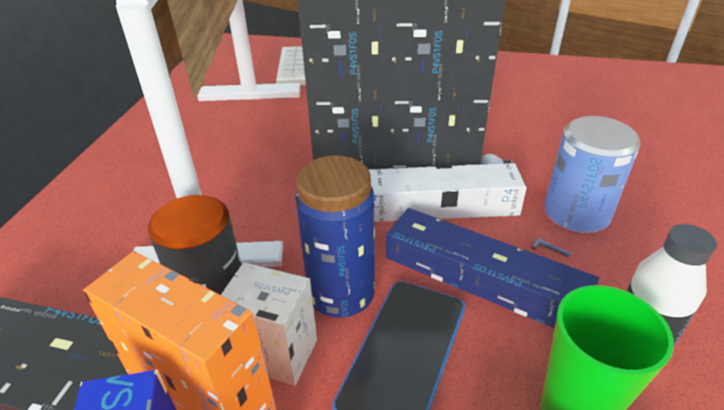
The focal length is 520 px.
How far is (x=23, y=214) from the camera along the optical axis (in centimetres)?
62.9

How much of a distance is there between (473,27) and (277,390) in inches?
15.33

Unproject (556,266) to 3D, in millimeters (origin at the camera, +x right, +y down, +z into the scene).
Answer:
(184, 58, 497)

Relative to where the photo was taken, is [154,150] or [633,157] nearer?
[633,157]

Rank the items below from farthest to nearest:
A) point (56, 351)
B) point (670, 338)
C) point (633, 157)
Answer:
point (633, 157) → point (56, 351) → point (670, 338)

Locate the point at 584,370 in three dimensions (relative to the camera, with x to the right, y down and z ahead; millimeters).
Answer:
(143, 107, 339)

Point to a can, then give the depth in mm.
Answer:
[590, 173], 532 mm

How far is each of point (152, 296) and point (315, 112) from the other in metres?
0.341

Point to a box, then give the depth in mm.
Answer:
(483,265), 500 mm

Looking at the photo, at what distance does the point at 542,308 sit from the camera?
0.481m

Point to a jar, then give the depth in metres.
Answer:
(337, 234), 0.425 metres

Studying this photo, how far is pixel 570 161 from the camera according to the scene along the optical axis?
0.542 m

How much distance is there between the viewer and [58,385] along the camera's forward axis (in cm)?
39.5

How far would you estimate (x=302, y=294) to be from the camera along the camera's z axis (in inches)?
16.53

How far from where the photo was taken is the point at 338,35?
531 mm

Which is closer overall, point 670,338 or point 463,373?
point 670,338

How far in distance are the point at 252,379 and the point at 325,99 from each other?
0.349 m

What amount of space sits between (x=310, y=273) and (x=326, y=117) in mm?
201

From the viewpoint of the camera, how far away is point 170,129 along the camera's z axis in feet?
1.464

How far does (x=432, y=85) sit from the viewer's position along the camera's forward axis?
0.566 metres
